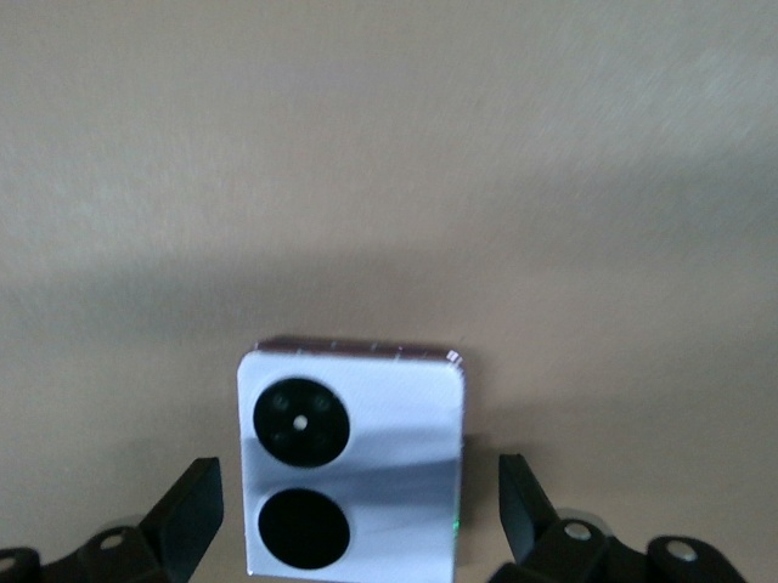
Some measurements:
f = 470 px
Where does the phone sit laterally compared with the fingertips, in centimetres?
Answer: left: 0.2cm
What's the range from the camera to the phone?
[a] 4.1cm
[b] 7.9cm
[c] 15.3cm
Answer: c
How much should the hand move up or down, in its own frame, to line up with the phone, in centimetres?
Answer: up: 1.8cm
